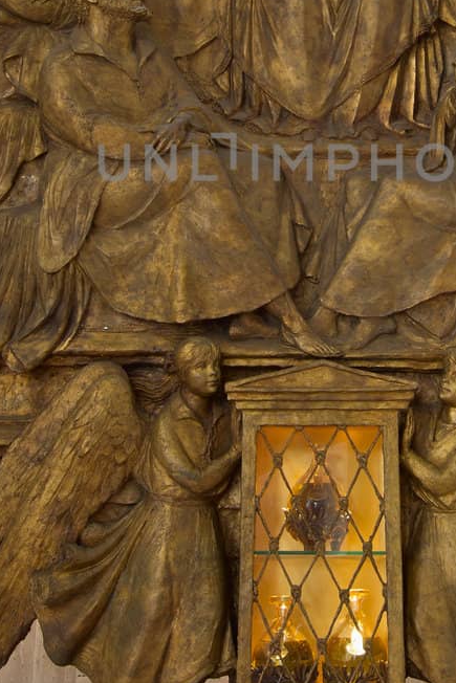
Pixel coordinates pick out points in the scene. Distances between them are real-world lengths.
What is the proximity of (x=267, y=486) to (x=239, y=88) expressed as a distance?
1.36 m

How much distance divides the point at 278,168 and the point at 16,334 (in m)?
0.92

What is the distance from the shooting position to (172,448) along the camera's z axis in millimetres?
3534

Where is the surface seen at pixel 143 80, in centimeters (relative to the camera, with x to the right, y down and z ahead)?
(-27, -81, 390)

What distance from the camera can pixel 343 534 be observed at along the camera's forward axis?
3.50 m

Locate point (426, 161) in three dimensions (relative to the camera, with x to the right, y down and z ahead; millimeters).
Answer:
(607, -548, 3842)

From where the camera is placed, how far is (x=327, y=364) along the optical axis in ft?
11.7

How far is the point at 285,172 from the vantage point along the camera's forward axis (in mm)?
3923

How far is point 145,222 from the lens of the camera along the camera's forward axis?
3.73 meters

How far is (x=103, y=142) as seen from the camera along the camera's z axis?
376cm

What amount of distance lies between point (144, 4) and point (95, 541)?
159 centimetres

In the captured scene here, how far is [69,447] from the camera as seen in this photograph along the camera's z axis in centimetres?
361

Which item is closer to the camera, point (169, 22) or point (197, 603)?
point (197, 603)

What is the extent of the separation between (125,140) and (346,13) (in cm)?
87

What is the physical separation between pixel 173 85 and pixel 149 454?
1160 millimetres

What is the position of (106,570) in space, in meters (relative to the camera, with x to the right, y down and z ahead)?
(-0.32, 0.61, 3.59)

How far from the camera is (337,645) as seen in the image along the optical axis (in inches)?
137

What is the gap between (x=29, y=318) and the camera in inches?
148

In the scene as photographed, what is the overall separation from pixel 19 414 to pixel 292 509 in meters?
0.83
